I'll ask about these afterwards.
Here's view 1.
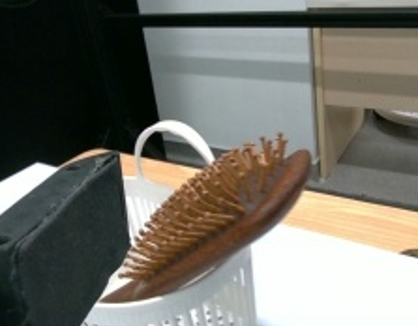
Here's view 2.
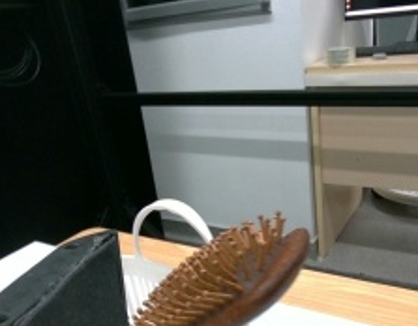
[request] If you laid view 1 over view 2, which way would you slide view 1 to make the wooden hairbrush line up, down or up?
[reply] Down
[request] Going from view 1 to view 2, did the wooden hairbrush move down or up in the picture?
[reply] Down
